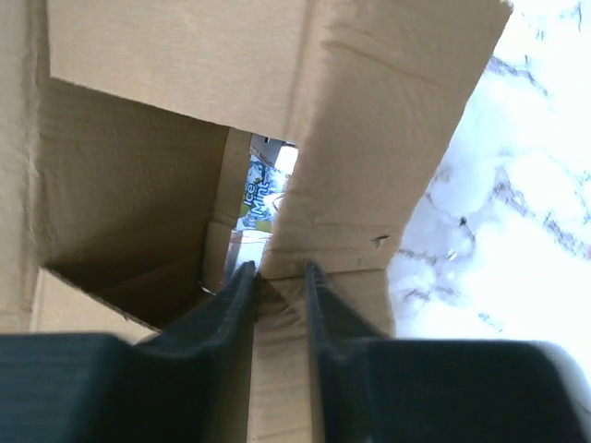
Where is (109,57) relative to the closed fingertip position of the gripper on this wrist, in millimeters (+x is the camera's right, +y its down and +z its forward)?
(-76, -92, 7)

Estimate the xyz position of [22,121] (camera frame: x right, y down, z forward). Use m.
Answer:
(-0.138, -0.052, 0.179)

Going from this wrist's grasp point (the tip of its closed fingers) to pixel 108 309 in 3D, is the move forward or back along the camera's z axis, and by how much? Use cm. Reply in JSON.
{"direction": "forward", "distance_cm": 3.5}

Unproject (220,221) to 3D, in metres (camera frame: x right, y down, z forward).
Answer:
(-0.074, -0.004, 0.345)

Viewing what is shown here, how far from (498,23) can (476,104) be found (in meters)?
0.127

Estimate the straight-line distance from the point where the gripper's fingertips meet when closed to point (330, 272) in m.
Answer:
0.020

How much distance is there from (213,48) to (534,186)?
223 mm

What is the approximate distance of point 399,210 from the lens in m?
0.158

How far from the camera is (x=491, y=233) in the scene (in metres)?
0.256

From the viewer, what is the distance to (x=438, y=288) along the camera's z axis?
10.94 inches

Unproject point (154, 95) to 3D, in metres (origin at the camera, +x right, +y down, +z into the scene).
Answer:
(-0.060, -0.054, 0.150)

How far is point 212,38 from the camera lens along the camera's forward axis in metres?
0.132

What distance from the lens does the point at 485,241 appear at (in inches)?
10.19

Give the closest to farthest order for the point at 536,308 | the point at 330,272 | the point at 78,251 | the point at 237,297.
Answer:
the point at 237,297 < the point at 330,272 < the point at 78,251 < the point at 536,308

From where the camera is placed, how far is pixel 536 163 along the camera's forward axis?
0.239 meters

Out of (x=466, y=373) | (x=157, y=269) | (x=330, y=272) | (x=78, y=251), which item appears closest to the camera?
(x=466, y=373)

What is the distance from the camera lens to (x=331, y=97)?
0.117 m

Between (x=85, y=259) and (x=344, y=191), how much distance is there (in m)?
0.182

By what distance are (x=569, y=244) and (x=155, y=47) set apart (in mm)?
269

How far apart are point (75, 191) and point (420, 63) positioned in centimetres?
19.6

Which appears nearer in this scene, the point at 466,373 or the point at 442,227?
the point at 466,373

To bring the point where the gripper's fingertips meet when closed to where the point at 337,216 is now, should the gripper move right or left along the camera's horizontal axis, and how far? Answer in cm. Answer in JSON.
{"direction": "right", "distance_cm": 2.2}

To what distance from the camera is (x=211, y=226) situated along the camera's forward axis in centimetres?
34.7

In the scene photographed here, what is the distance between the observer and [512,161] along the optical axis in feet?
0.801

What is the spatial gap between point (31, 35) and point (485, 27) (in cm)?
19.7

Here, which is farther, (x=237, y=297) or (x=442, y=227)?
(x=442, y=227)

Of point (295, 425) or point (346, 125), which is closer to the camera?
point (346, 125)
